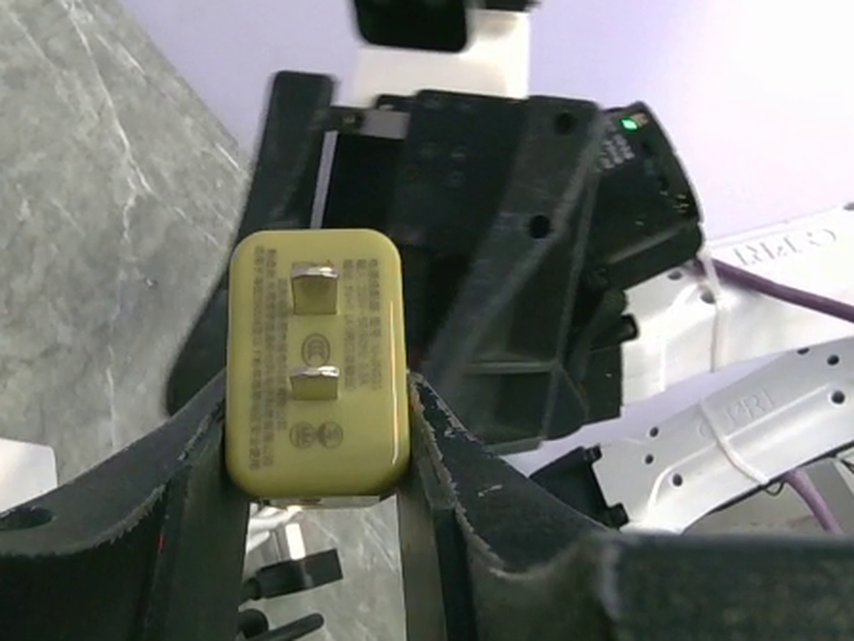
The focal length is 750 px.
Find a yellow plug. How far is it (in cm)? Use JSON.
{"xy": [315, 405], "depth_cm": 10.4}
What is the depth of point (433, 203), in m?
0.233
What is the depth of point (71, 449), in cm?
34.6
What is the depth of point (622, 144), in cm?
28.7
